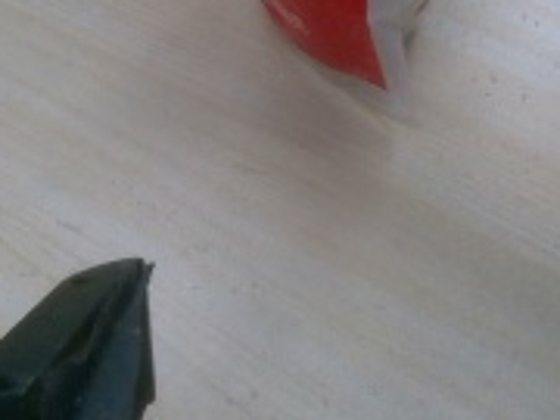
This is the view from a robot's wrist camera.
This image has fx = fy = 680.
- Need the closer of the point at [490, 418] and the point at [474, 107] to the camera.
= point at [490, 418]
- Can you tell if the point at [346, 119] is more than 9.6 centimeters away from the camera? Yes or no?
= Yes.
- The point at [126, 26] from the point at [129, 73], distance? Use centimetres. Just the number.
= 2.0
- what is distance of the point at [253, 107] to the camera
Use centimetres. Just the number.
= 18.6
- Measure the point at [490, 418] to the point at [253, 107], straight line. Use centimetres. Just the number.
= 10.1
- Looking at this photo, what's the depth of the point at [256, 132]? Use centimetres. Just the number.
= 18.1
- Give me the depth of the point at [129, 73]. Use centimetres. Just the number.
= 19.5
